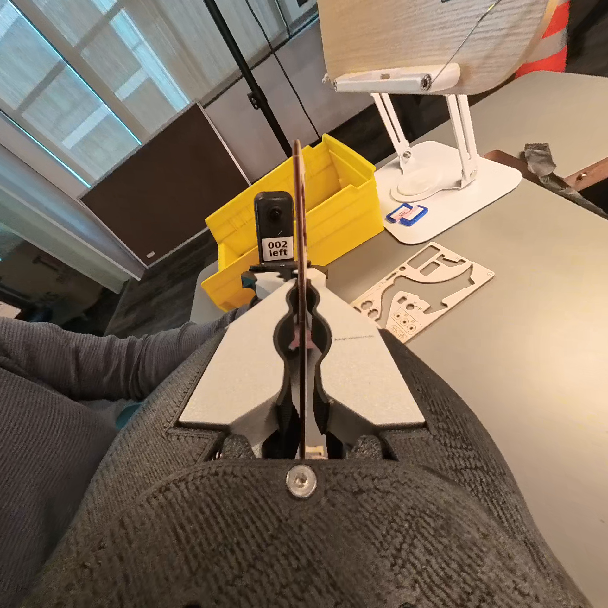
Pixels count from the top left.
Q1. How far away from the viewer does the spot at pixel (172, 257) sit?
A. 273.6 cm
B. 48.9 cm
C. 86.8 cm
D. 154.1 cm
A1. A

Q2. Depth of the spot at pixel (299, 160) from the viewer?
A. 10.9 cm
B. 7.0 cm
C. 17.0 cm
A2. A

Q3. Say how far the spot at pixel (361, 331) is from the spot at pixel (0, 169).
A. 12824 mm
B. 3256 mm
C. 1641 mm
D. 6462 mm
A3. B

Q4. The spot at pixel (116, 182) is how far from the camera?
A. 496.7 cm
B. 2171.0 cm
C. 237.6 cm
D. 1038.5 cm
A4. C

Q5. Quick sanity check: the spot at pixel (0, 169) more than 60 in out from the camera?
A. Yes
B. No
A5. A

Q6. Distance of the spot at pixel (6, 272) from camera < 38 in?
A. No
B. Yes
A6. A

